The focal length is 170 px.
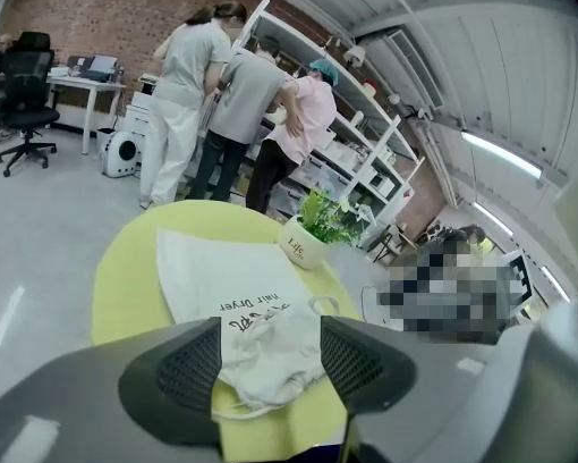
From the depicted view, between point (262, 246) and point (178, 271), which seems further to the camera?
point (262, 246)

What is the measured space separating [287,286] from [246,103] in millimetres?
1279

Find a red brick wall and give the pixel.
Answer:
(76,9)

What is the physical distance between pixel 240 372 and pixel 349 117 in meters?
2.96

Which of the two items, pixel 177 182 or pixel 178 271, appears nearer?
pixel 178 271

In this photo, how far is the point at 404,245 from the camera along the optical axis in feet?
11.10

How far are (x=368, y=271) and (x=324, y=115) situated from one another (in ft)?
8.05

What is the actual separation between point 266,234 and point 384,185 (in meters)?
2.74

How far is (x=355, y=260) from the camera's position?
9.005ft

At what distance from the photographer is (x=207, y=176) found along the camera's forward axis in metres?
1.28

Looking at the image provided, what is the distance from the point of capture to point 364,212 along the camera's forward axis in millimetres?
2703

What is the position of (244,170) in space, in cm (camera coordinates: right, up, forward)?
(-50.5, 70.3, 186.2)

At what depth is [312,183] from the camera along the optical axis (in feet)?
6.64

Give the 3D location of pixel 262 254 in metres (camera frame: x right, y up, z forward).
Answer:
(-0.053, -0.047, 0.338)

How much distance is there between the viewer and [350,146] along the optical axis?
2063mm

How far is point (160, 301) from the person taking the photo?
0.527 ft

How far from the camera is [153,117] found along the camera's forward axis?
0.74 meters

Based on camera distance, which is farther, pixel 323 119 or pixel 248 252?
pixel 323 119
